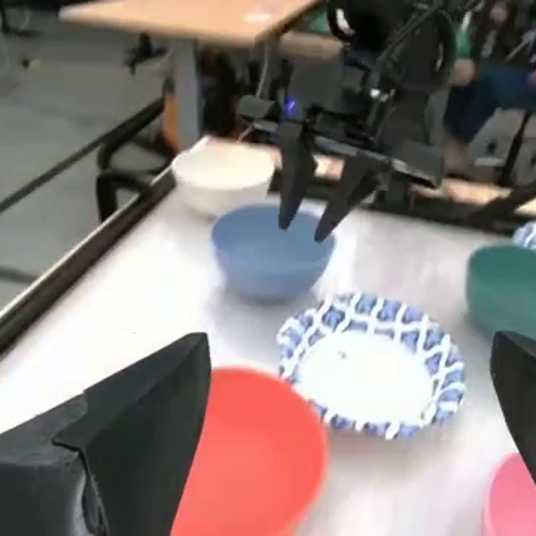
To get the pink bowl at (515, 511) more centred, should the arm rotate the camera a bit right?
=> yes
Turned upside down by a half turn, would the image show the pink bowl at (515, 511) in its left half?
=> yes
